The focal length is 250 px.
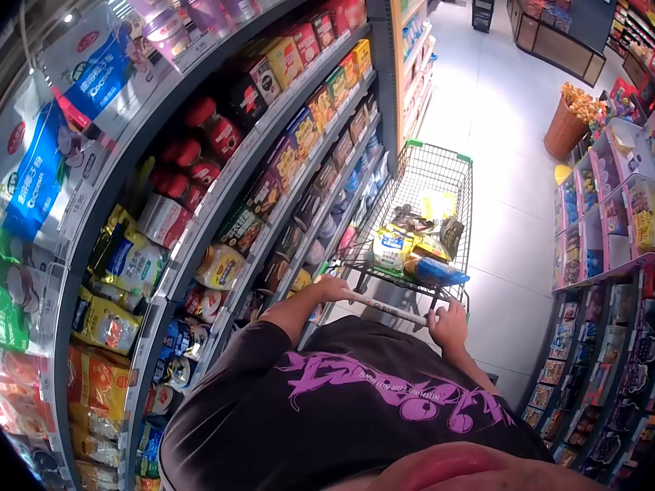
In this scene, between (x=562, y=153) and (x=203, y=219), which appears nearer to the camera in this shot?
(x=203, y=219)

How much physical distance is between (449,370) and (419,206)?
1126mm

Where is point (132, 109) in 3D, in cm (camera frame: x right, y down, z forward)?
(-38.4, -25.4, 32.7)

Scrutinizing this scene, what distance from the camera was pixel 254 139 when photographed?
580 millimetres

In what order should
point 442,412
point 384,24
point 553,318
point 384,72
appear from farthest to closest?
point 553,318
point 384,72
point 384,24
point 442,412

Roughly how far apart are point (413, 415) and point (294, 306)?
14.96 inches

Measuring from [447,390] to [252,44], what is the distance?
90.7cm

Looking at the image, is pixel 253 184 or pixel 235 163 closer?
pixel 235 163

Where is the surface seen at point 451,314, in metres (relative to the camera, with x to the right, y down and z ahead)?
(0.378, 0.218, 0.694)

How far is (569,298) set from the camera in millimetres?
1107

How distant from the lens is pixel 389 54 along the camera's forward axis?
0.885 m

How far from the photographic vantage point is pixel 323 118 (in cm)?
85.0

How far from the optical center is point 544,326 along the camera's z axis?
4.312ft

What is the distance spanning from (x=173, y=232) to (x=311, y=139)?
567mm

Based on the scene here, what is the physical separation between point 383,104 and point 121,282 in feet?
4.640

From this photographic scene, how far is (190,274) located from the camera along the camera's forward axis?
559 mm

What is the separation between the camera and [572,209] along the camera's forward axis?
1.250 metres

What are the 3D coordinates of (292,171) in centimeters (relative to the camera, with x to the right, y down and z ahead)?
(-11.8, -24.3, 81.0)

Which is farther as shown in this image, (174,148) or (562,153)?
(562,153)

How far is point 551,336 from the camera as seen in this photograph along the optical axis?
116.4cm

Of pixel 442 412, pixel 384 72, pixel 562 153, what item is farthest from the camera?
pixel 562 153

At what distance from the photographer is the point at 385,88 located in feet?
3.598

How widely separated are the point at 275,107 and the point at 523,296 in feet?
7.157
